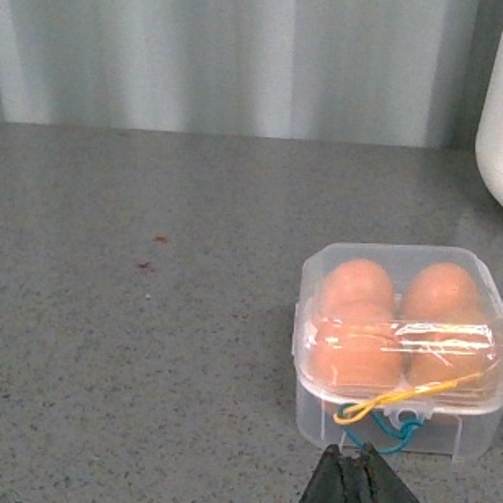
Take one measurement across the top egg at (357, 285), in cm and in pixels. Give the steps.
Physical size ≈ 3.5 cm
Opposite edges: (321, 290), (391, 281)
Size in the image = √((391 - 321)² + (290 - 281)²) = 71 px
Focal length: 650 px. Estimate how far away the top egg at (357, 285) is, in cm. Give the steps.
Depth = focal length × physical size / size in the image = 650 × 3.5 / 71 = 32.0 cm
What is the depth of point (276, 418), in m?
0.324
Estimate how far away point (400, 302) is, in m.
0.328
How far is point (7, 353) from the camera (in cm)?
35.9
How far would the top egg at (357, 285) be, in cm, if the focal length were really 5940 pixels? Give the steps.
Depth = focal length × physical size / size in the image = 5940 × 3.5 / 71 = 292.8 cm
